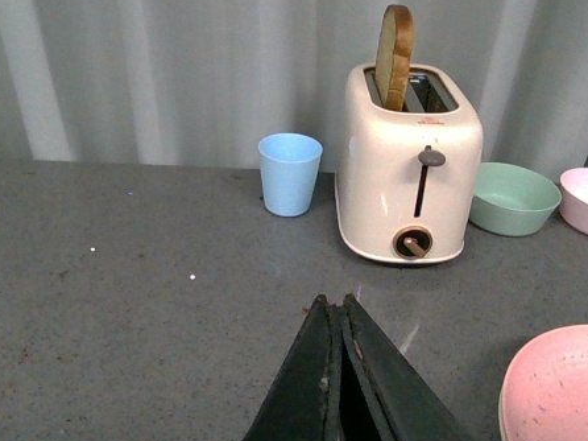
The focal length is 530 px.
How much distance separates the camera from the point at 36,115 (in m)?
0.722

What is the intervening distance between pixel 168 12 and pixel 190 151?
0.199 meters

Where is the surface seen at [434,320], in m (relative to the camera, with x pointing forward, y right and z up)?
(0.510, 0.134, -0.095)

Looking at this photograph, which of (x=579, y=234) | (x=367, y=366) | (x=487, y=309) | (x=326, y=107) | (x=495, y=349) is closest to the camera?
(x=367, y=366)

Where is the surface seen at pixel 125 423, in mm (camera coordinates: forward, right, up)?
(398, -127, -153)

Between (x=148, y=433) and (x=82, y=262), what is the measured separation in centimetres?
24.0

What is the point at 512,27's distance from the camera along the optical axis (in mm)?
636

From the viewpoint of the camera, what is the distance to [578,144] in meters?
0.703

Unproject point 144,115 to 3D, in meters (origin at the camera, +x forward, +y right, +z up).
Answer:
(0.718, -0.207, 0.145)

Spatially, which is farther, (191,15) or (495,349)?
(191,15)

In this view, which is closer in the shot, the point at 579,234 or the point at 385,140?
the point at 385,140

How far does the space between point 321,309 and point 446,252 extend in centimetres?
49.1

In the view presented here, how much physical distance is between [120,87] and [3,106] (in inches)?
7.19

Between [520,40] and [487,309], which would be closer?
[487,309]

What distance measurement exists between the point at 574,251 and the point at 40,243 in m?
0.613

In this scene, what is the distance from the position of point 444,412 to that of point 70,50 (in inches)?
29.10

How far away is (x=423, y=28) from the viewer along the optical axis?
66.9 centimetres

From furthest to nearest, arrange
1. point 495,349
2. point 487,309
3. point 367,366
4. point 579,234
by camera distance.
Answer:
point 579,234 > point 487,309 > point 495,349 > point 367,366

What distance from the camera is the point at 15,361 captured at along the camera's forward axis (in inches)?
17.51

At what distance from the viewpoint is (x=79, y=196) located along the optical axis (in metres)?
0.683

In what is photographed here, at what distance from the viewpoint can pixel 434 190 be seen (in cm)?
51.1

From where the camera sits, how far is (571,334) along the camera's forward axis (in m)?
0.444

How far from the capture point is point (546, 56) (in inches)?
26.38
